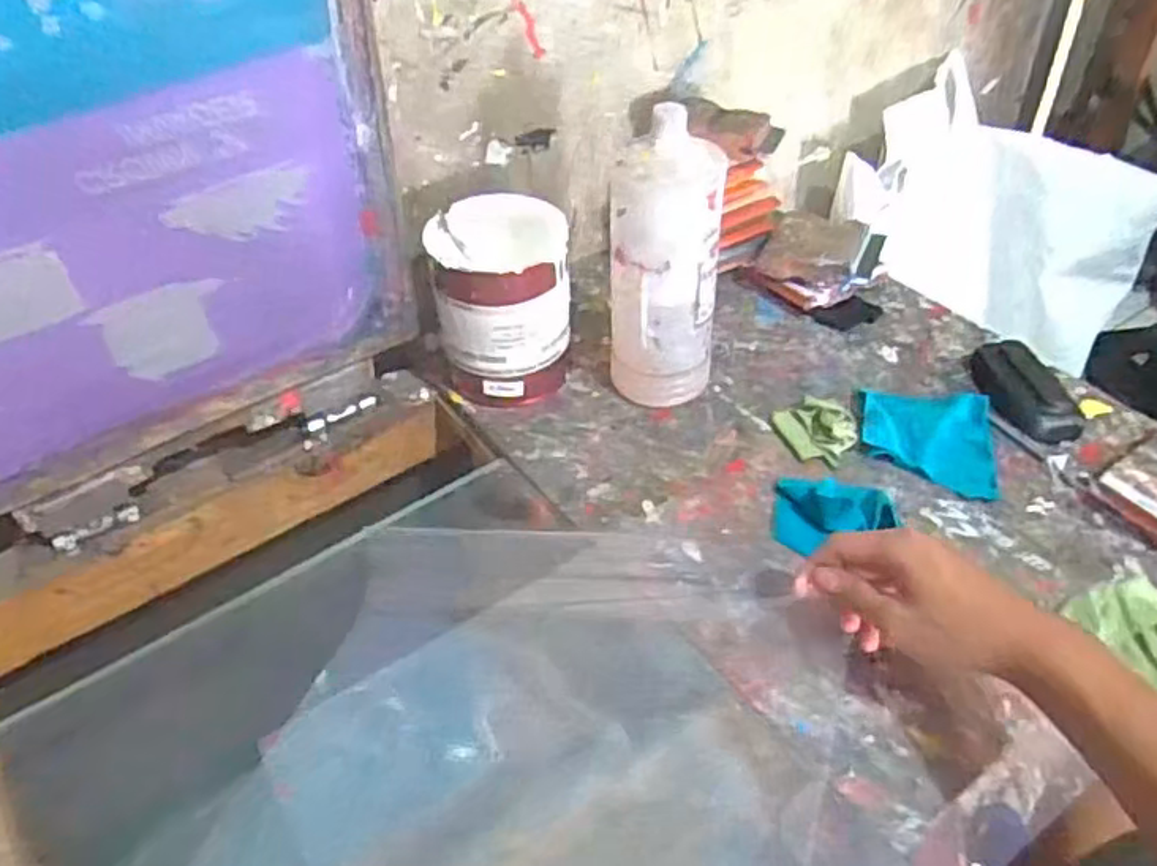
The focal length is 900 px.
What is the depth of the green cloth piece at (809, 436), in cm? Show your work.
Edge pixels: (771, 426), (857, 427)
Physical size ≈ 6.8 cm
Apparent size = √((857 − 771)² + (427 − 426)²) = 86 px
Depth = focal length × physical size ÷ apparent size = 900 × 6.8 ÷ 86 = 71.2 cm
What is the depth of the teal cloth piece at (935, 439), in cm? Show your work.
Edge pixels: (859, 443), (995, 443)
Physical size ≈ 10.6 cm
Apparent size = 995 − 859 = 136 px
Depth = focal length × physical size ÷ apparent size = 900 × 10.6 ÷ 136 = 70.1 cm
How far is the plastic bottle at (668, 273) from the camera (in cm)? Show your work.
Edge pixels: (676, 102), (649, 406)
Physical size ≈ 23.4 cm
Apparent size = √((676 − 649)² + (406 − 102)²) = 305 px
Depth = focal length × physical size ÷ apparent size = 900 × 23.4 ÷ 305 = 69.0 cm
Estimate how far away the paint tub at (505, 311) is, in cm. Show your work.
Edge pixels: (495, 192), (495, 405)
Physical size ≈ 17.5 cm
Apparent size = 405 − 192 = 213 px
Depth = focal length × physical size ÷ apparent size = 900 × 17.5 ÷ 213 = 73.9 cm
